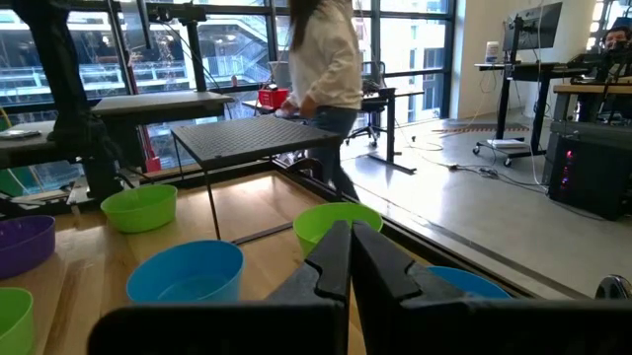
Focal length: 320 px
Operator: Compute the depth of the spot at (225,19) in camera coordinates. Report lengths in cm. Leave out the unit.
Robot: 331.9
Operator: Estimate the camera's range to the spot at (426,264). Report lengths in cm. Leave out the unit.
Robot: 40.8
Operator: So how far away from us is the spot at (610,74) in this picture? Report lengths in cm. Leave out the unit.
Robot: 242.3
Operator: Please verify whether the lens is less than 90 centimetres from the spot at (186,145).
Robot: Yes.
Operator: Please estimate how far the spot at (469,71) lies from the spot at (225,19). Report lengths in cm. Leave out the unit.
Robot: 383.6
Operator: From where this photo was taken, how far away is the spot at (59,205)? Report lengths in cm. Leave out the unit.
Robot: 62.1
